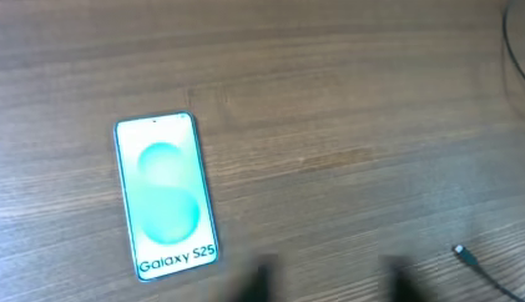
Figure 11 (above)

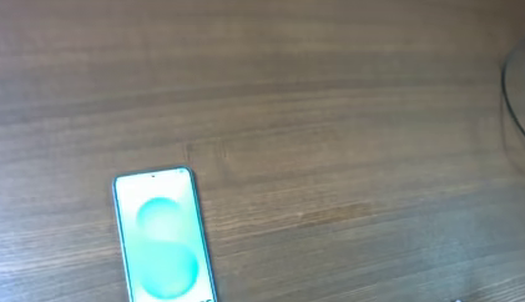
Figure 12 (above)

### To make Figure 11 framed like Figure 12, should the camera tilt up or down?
up

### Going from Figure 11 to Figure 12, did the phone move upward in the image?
no

